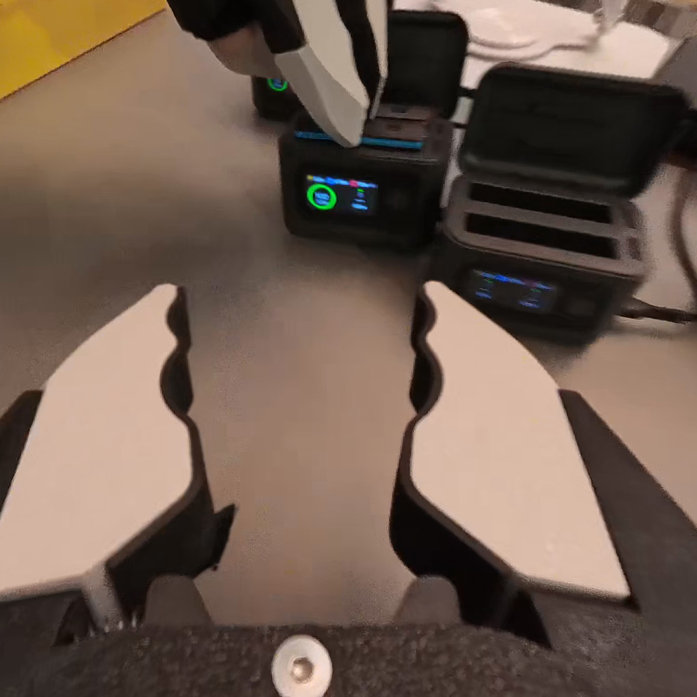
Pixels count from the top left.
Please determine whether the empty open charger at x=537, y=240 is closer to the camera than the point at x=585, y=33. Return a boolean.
True
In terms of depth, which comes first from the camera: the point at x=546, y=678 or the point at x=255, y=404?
Going with the point at x=546, y=678.
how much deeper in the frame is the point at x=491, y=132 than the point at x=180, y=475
Close to 13.4 cm.
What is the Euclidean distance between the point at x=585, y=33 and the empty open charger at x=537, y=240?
roughly 29.3 cm
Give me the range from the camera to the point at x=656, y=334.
Looks like 23.6 cm.
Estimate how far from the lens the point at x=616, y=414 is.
About 21.1 cm.
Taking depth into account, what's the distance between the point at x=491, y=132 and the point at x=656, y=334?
I get 11.7 cm.
